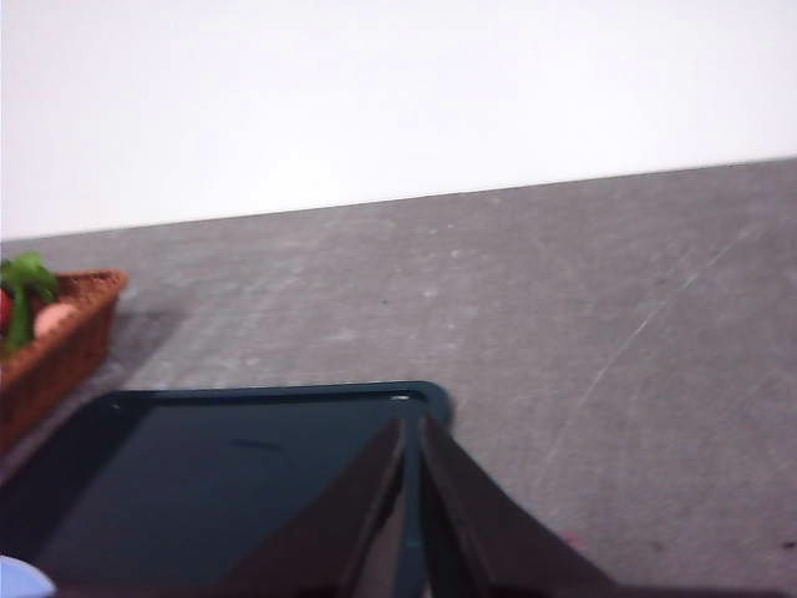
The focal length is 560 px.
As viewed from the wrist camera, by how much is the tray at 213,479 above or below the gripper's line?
down: 142 mm
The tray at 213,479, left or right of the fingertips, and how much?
left: 112 mm
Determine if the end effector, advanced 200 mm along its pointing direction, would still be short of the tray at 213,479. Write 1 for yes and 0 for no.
0
